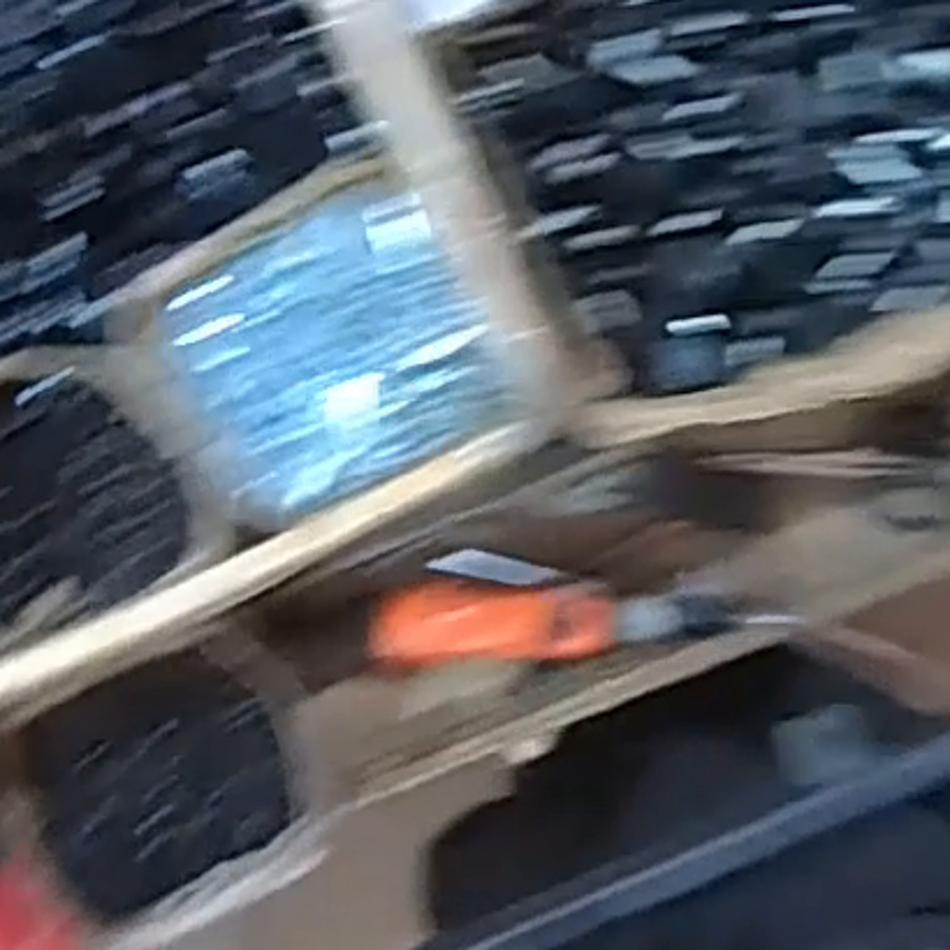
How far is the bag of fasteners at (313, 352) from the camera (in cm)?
69.4
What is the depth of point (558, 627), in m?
0.75
